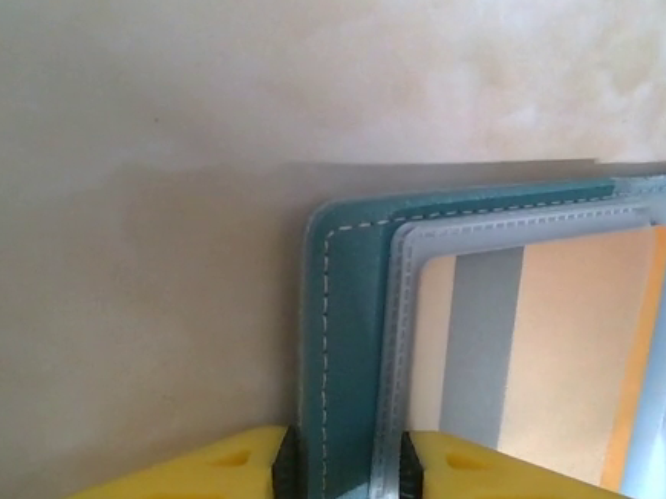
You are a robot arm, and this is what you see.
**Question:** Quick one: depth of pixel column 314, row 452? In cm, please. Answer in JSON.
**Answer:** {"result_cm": 8.8}

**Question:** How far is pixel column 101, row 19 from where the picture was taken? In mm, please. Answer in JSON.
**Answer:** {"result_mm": 67}

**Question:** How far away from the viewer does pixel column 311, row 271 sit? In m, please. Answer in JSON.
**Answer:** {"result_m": 0.080}

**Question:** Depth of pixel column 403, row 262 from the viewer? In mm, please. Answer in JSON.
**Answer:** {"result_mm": 82}

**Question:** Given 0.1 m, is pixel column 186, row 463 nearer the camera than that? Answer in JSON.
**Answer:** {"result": true}

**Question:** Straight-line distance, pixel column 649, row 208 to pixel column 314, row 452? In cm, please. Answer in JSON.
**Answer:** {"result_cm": 6.8}

